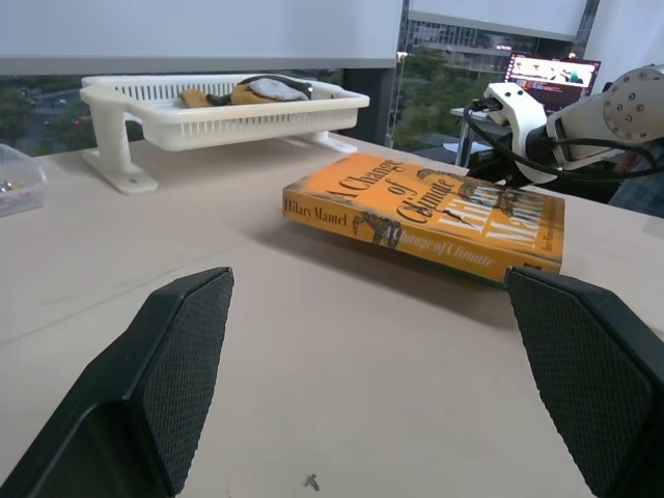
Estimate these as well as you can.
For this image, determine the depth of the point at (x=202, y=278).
roughly 0.090 m
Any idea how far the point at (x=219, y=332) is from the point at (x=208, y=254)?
roughly 0.306 m
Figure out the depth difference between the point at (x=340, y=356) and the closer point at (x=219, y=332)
roughly 0.188 m
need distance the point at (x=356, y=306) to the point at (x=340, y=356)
roughly 0.062 m
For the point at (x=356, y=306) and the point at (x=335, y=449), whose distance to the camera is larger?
the point at (x=356, y=306)
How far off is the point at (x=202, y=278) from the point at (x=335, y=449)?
roughly 0.165 m
